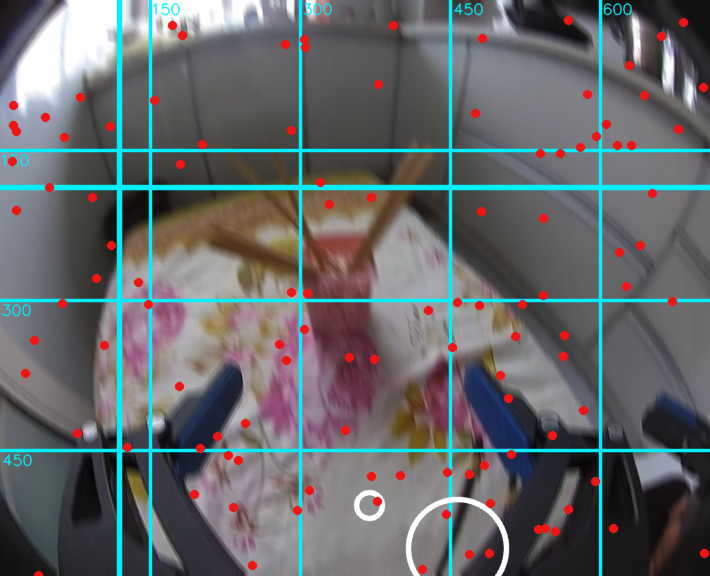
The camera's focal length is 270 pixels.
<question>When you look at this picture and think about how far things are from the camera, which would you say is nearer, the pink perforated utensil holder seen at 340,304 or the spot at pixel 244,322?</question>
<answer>the pink perforated utensil holder seen at 340,304</answer>
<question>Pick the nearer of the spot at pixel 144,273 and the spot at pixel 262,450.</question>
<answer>the spot at pixel 262,450</answer>
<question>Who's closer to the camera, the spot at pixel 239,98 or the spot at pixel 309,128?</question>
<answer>the spot at pixel 239,98</answer>
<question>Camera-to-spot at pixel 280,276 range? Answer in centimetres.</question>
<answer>39.4 cm</answer>
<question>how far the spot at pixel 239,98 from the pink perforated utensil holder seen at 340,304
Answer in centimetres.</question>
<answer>90.0 cm</answer>
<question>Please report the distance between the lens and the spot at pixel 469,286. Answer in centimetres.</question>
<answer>38.8 cm</answer>
